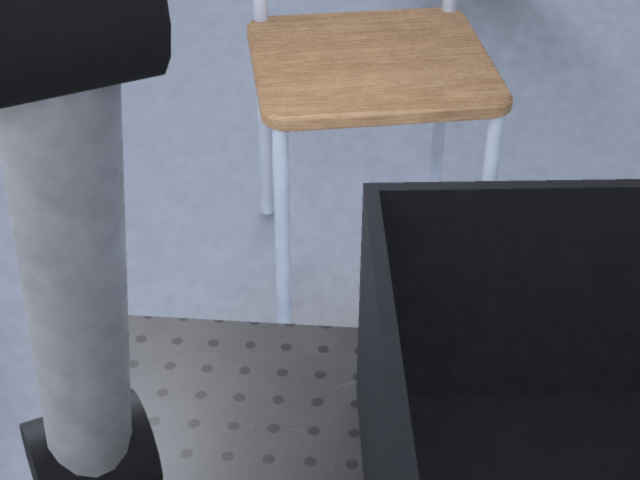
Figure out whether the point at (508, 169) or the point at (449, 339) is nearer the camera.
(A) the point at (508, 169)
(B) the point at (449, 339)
B
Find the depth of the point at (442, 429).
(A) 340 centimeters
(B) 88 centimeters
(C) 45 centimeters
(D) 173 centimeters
B
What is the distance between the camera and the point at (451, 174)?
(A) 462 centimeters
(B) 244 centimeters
B
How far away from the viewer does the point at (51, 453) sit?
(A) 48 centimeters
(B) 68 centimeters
B
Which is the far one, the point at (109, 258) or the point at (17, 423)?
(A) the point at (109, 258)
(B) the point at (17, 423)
B
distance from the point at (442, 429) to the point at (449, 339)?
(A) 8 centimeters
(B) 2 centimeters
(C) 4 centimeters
A
